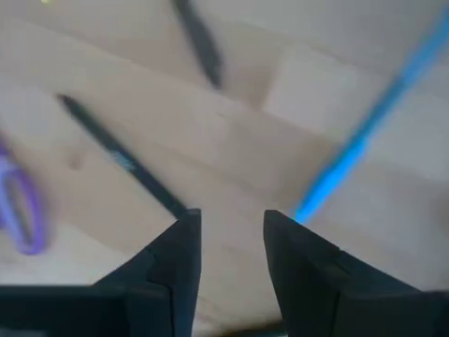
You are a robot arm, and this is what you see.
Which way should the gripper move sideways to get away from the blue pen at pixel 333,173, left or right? left
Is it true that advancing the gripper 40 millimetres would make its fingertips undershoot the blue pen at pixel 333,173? yes
